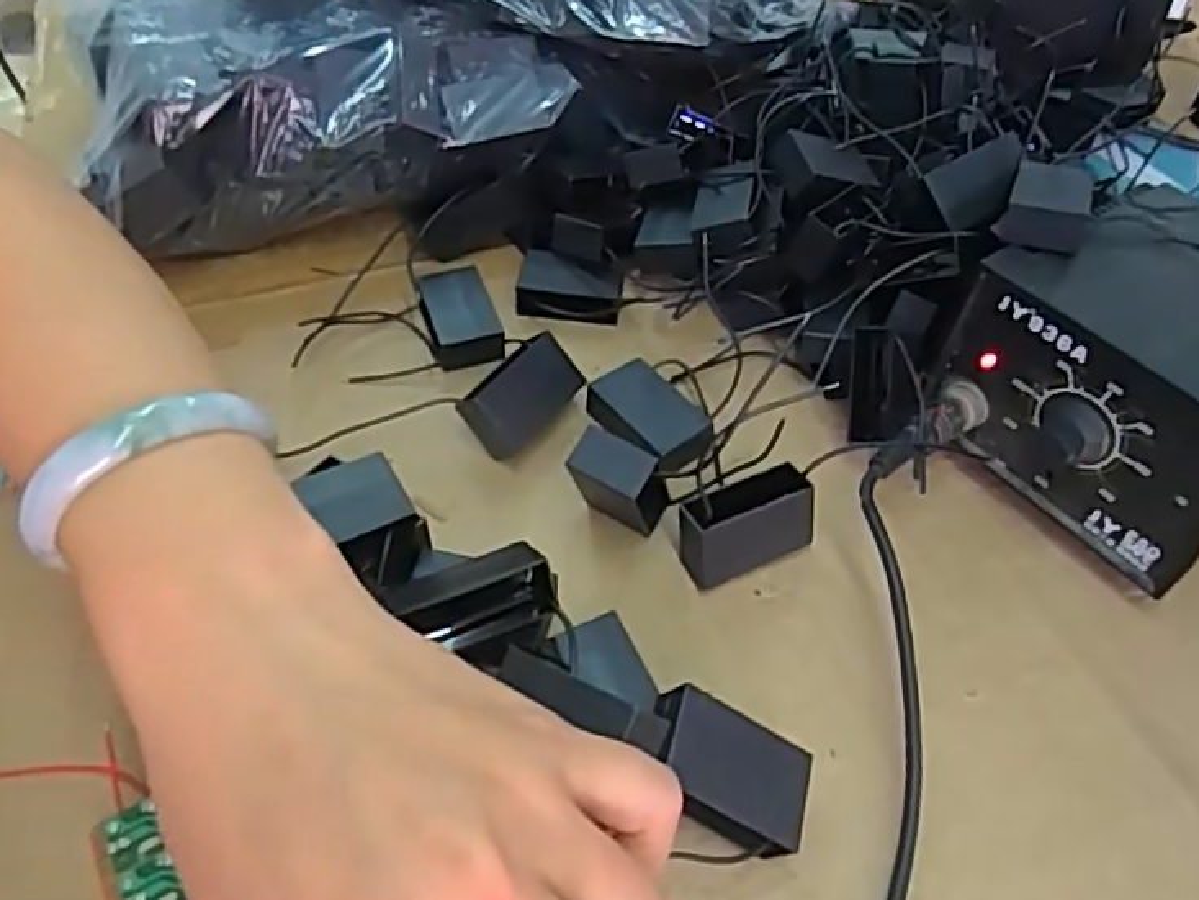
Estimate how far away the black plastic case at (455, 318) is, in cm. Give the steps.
Opposite edges: (446, 269), (475, 366)
Actual size ≈ 4.5 cm
Apparent size = √((475 - 446)² + (366 - 269)²) = 101 px
Focal length ≈ 920 px
Distance from the camera = focal length × actual size / apparent size = 920 × 4.5 / 101 = 41.0 cm
